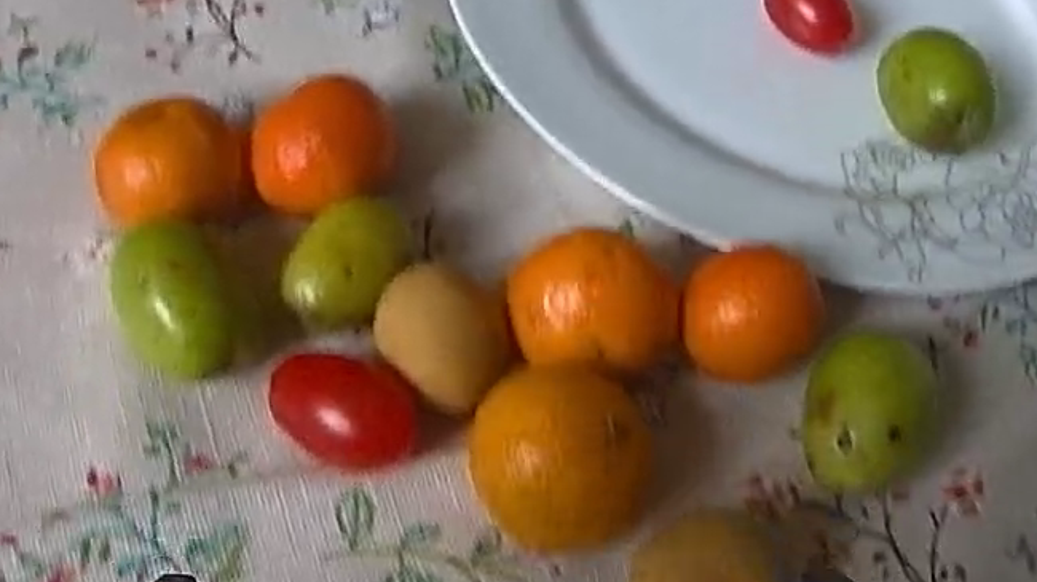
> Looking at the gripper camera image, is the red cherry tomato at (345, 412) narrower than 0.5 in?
Nope
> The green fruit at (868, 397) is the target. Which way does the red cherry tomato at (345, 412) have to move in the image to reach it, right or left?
Right
